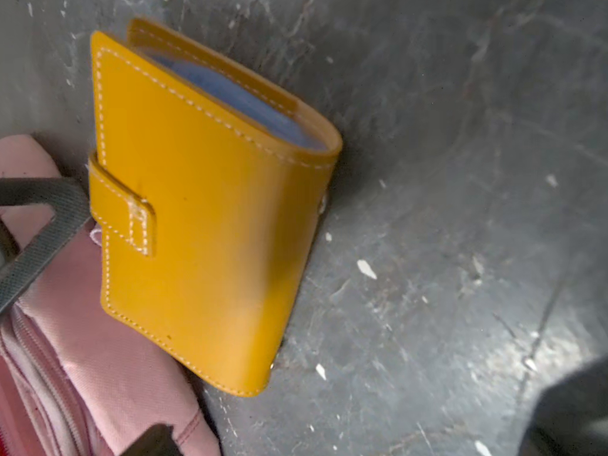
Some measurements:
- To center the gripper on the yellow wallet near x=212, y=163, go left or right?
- Left.
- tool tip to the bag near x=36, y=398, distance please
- 17.5cm.
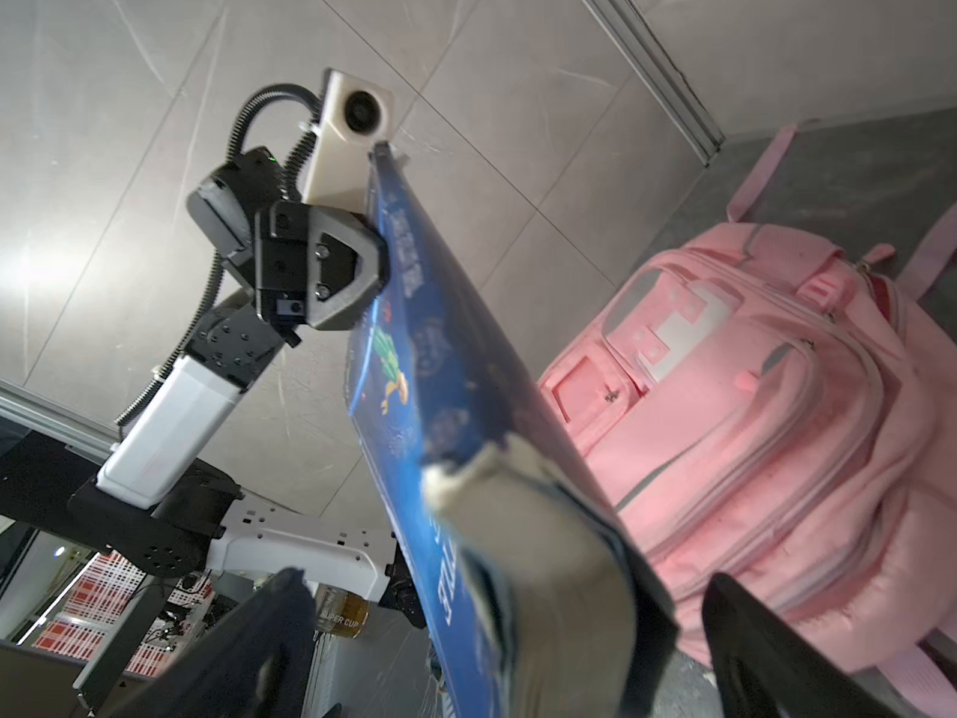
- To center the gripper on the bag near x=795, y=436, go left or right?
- Right.
